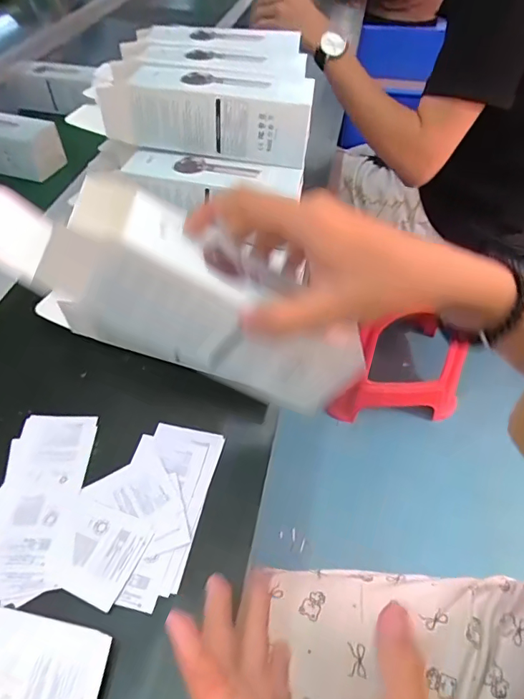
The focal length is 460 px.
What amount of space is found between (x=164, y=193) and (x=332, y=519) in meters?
1.182

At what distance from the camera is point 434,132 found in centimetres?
66.6

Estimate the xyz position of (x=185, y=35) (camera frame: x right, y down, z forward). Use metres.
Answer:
(-0.081, -0.335, 0.494)

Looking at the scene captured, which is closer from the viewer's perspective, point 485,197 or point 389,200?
point 485,197

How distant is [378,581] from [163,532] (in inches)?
9.60

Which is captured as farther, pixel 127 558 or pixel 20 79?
pixel 20 79

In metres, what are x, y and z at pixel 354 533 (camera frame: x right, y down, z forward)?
(0.274, 0.545, 1.368)

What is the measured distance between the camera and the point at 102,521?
331 millimetres

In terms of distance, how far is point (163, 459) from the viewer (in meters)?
0.363

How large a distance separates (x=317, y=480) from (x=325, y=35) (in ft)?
3.567

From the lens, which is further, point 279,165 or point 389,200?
point 389,200

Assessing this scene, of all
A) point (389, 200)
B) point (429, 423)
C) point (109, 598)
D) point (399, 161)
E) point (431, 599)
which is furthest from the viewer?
point (429, 423)

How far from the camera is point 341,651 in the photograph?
1.306 ft

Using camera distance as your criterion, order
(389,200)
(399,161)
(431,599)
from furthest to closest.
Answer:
(389,200) > (399,161) > (431,599)

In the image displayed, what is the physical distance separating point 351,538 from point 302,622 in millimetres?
1018

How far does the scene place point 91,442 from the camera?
0.375 m

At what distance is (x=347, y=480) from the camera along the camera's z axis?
4.476 ft

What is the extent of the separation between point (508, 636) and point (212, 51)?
1.952 feet

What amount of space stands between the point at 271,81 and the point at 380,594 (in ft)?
1.586

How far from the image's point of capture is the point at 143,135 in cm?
43.4

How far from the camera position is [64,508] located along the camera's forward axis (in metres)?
0.337

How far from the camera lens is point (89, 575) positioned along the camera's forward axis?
30.7 cm

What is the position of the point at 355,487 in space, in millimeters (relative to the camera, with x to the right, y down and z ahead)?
(274, 404, 1358)
